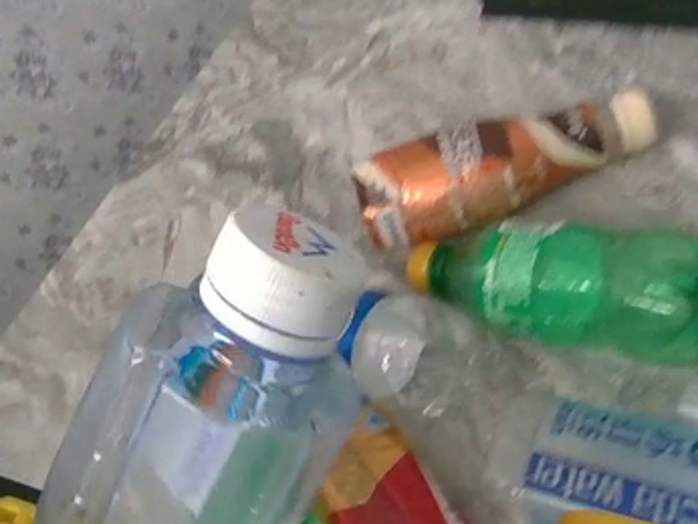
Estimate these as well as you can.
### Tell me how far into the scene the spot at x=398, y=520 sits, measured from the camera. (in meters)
Maybe 0.349 meters.

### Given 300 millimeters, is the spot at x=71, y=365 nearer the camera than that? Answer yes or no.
No

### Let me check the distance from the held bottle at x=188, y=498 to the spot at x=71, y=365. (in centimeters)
Roughly 47.5 centimeters in a straight line.

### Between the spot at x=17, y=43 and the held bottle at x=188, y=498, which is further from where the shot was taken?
It's the spot at x=17, y=43.

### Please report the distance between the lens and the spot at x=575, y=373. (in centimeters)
Maybe 40.5 centimeters.

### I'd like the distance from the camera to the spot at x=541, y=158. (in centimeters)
Somewhere near 43.1 centimeters.

